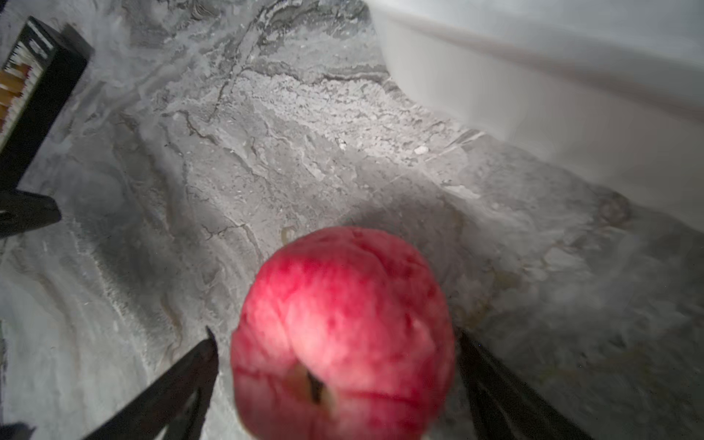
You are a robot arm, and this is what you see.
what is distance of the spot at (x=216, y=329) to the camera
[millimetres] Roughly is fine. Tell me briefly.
The spot at (x=216, y=329) sits 137 mm from the camera.
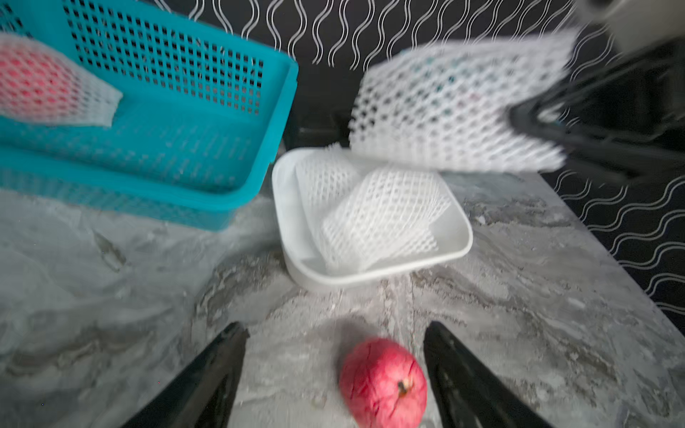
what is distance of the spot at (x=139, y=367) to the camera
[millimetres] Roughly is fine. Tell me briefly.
The spot at (x=139, y=367) sits 194 mm from the camera.
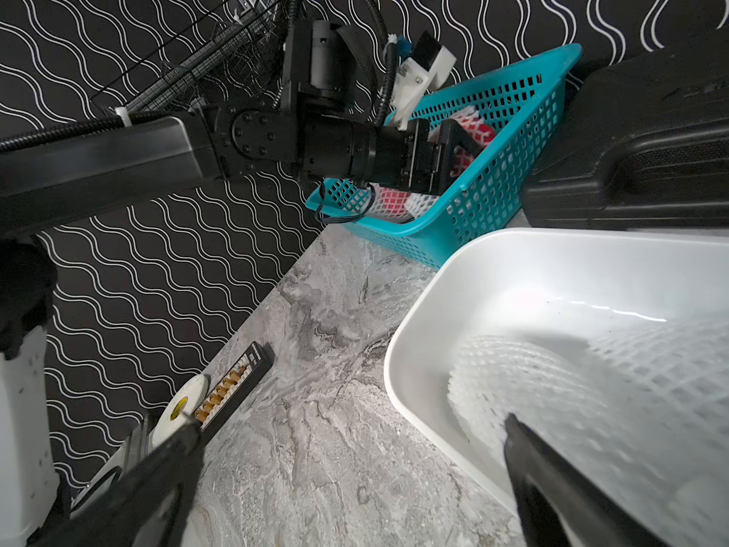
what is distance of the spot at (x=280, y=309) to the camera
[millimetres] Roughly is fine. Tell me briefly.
The spot at (x=280, y=309) sits 579 mm from the camera.
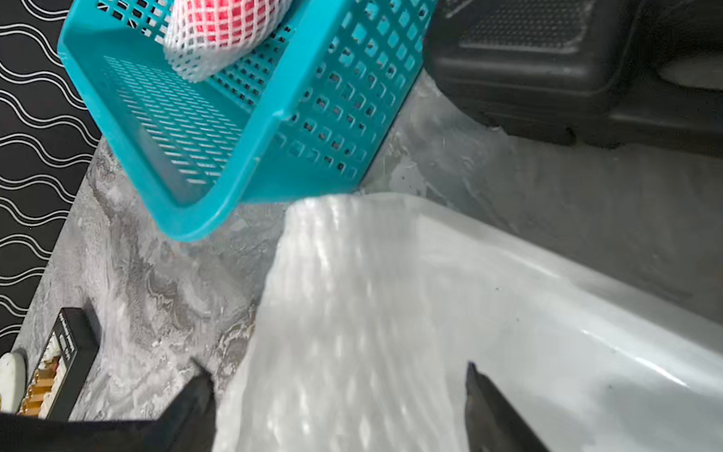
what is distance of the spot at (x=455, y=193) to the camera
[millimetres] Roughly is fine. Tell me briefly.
The spot at (x=455, y=193) sits 205 mm from the camera.
